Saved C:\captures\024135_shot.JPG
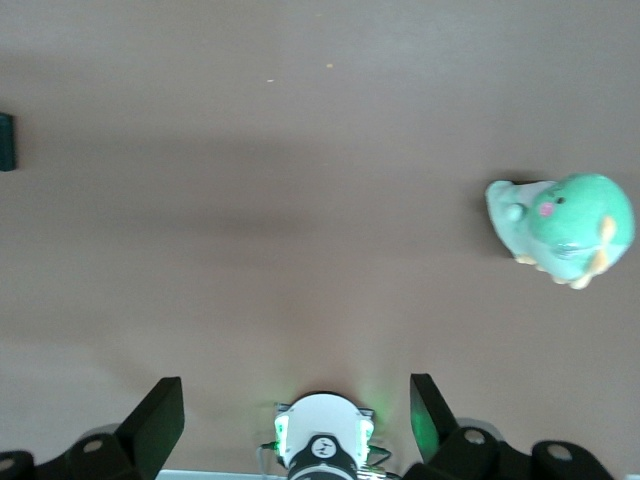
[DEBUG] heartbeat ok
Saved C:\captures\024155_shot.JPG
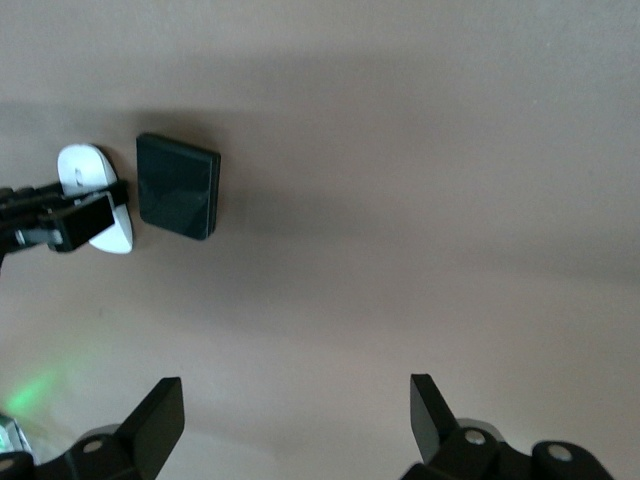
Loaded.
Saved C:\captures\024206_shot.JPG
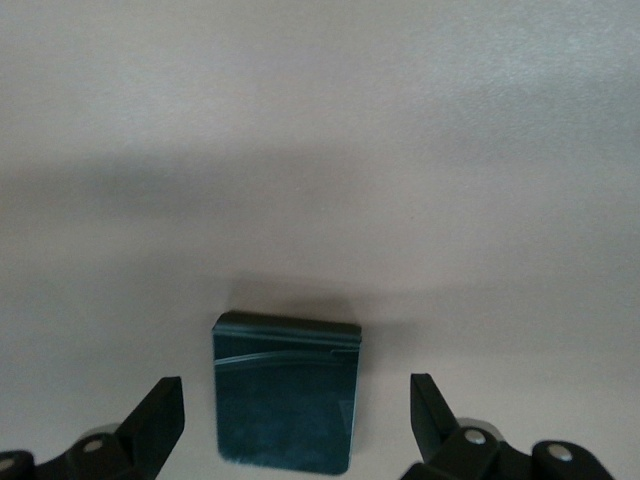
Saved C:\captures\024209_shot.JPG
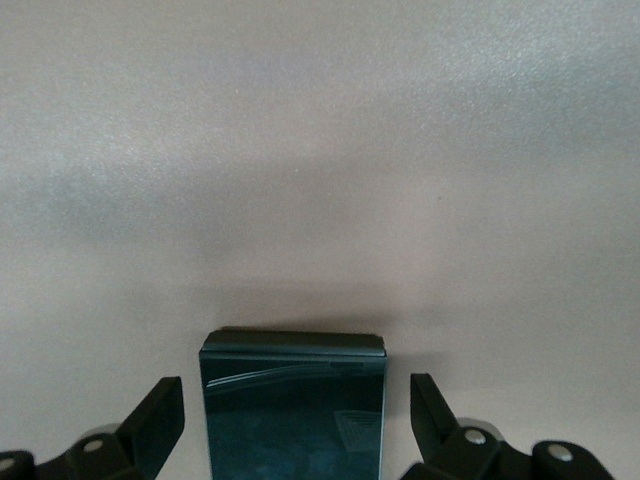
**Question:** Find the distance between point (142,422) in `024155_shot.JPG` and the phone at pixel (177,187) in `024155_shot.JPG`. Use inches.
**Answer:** 9.8 inches.

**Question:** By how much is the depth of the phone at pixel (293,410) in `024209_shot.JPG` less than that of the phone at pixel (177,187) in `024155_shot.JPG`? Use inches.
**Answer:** 7.2 inches.

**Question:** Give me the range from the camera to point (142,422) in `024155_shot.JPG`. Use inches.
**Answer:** 4.6 inches.

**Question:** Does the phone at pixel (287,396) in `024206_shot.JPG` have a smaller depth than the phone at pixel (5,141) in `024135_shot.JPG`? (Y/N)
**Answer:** Y.

